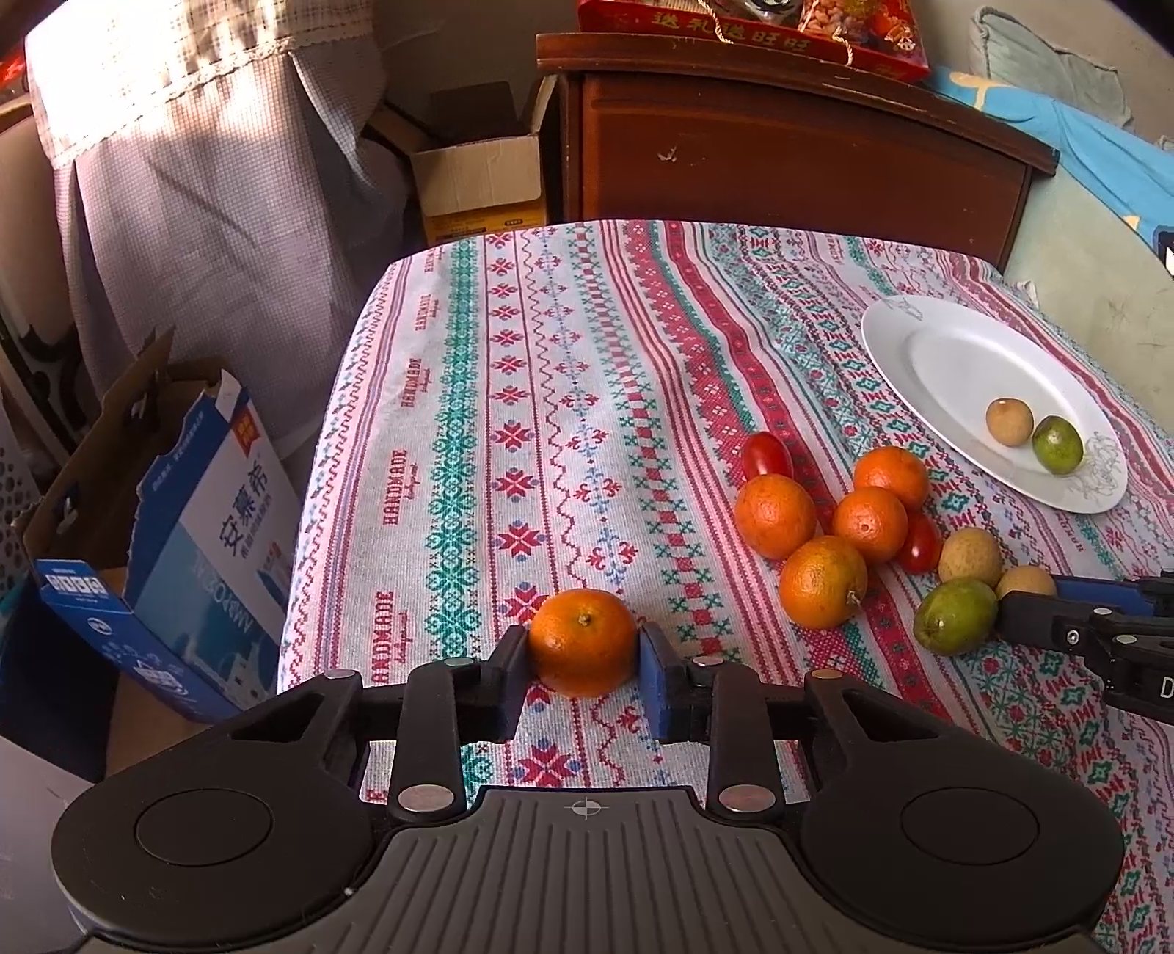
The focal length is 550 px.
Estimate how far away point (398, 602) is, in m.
0.180
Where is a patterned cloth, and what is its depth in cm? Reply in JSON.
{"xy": [514, 412], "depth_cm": 24.5}
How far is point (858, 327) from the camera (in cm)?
30.8
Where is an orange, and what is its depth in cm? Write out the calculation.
Pixel: (584, 643)
Edges: (583, 588), (583, 698)
Size in the image = 698 − 588 = 110 px
Real size ≈ 3.0 cm
Distance = focal length × real size ÷ size in the image = 550 × 3.0 ÷ 110 = 15.0 cm
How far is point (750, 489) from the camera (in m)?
0.186
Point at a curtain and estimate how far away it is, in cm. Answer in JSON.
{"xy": [221, 184], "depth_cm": 32.4}
